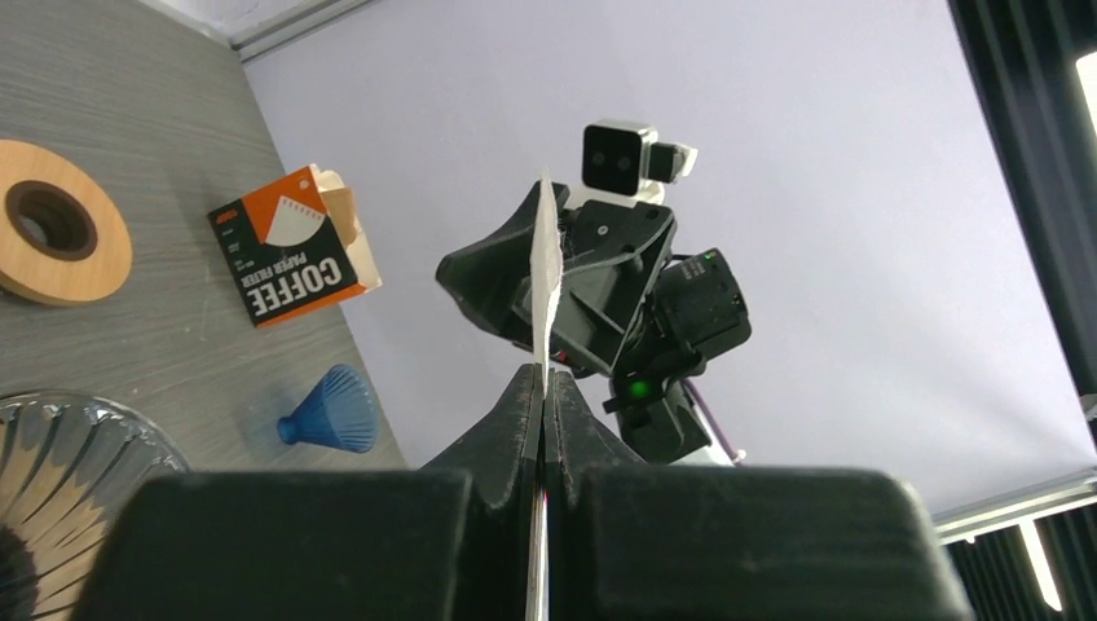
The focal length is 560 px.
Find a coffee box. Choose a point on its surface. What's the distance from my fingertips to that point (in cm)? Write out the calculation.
Where the fingertips would meet: pixel (538, 381), depth: about 14.9 cm
Coffee box: pixel (291, 259), depth: about 58.7 cm
Ahead = object depth - fingertip depth = 58.7 - 14.9 = 43.8 cm
Right of the fingertips: about -26.8 cm
Down from the fingertips: about -7.5 cm
Distance = sqrt(ahead^2 + right^2 + down^2) = sqrt(43.8^2 + (-26.8)^2 + (-7.5)^2) = 51.9 cm
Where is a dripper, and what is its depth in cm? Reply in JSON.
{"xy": [52, 480], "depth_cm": 20.1}
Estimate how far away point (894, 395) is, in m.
0.783
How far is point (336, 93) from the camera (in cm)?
81.7
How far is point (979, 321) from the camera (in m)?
0.761
